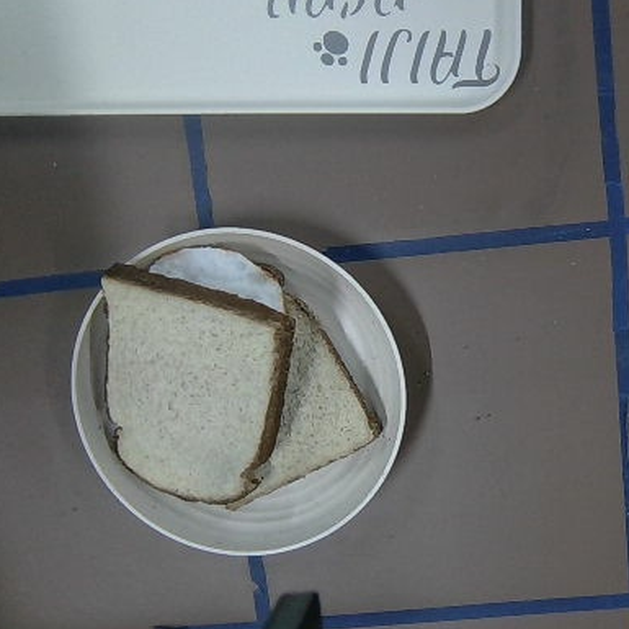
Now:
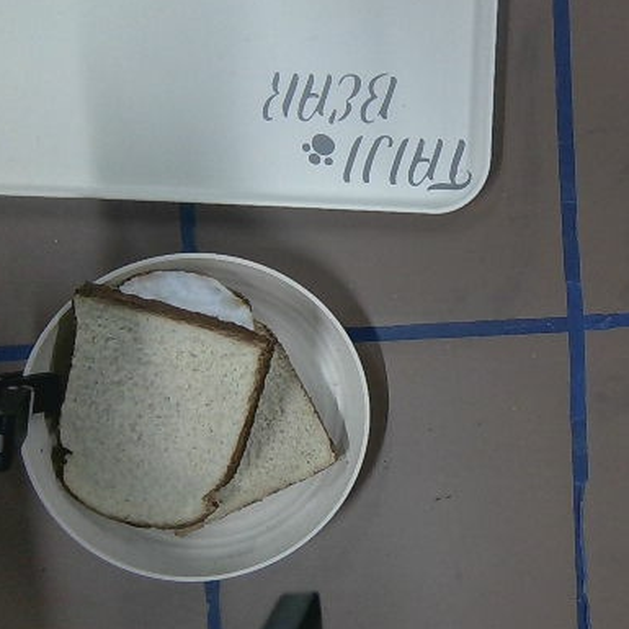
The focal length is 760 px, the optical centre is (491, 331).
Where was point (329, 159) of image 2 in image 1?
[343, 58]
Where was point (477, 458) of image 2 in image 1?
[518, 374]
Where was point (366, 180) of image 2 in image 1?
[385, 80]
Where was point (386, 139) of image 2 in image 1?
[404, 33]
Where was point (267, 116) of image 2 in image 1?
[272, 13]
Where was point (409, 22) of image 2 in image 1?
out of view
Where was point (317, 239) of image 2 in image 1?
[336, 148]
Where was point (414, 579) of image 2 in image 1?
[457, 500]
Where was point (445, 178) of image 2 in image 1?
[471, 74]
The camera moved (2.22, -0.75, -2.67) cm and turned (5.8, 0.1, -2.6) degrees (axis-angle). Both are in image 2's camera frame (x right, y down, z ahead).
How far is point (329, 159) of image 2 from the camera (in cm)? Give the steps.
Same point in image 1: (343, 58)
Lens distortion: small
Corrected for the turn = (343, 58) rotated by (-5.8, -0.1, 2.6) degrees = (357, 136)
Disparity in x = 357 − 329 = 28 px
Pixels from centre = 357 − 491 = -134 px
Depth = (focal length × move right − pixels from centre × move ahead) / disparity = (760 × 2.22 − (-134) × (-2.67)) / 28 = (1687.2 − 357.78) / 28 = 1329.42 / 28 = 47.5 cm
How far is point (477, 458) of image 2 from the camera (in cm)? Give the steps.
Same point in image 1: (518, 374)
Lens distortion: small
Corrected for the turn = (518, 374) rotated by (-5.8, -0.1, 2.6) degrees = (513, 453)
Disparity in x = 513 − 477 = 36 px
Pixels from centre = 513 − 491 = 22 px
Depth = (focal length × move right − pixels from centre × move ahead) / disparity = (760 × 2.22 − 22 × (-2.67)) / 36 = (1687.2 − (-58.74)) / 36 = 1745.94 / 36 = 48.5 cm
